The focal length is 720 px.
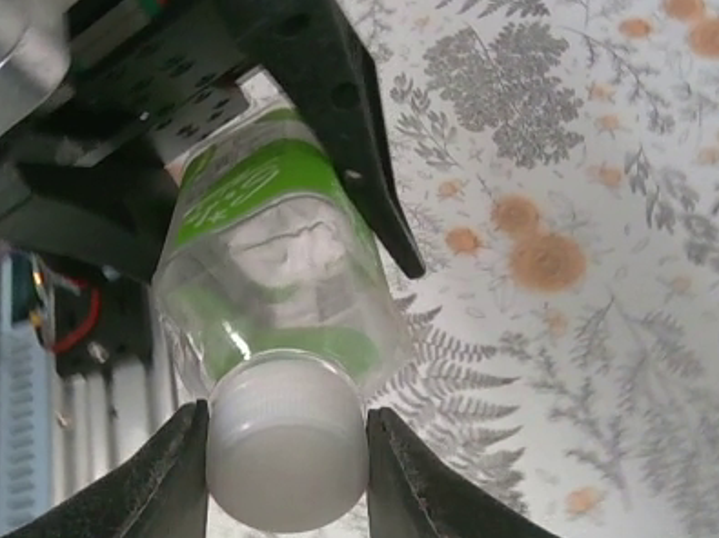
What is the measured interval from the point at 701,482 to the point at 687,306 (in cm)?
10.6

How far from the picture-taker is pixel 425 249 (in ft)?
1.610

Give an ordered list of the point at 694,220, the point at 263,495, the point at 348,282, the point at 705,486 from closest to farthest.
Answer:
the point at 263,495, the point at 348,282, the point at 705,486, the point at 694,220

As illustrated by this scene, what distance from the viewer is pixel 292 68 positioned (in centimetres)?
17.5

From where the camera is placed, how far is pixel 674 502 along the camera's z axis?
0.379 m

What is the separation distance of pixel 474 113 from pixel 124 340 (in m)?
0.303

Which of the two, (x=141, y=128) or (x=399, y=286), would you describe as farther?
(x=399, y=286)

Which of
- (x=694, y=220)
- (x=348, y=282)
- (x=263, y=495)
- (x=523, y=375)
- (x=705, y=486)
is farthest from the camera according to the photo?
(x=694, y=220)

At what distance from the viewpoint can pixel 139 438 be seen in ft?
1.482

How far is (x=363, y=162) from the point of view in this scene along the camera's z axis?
206 mm

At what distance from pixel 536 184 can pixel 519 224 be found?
3.4cm

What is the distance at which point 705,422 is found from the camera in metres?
0.399

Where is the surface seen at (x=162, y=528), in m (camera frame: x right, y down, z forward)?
(-0.024, 0.032, 0.085)

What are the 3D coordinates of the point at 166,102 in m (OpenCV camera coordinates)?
(-0.054, -0.046, 0.200)

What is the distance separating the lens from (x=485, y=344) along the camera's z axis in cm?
44.6

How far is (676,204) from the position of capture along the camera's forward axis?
47.6 centimetres

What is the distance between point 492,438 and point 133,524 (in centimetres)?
35.6

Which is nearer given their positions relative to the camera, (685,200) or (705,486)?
(705,486)

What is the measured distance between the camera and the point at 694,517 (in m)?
0.374

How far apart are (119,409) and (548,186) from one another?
1.074 feet

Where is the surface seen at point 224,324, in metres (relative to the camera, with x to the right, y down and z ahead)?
(-0.031, 0.013, 0.160)

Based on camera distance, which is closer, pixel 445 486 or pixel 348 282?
pixel 445 486

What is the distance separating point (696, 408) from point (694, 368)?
0.024m
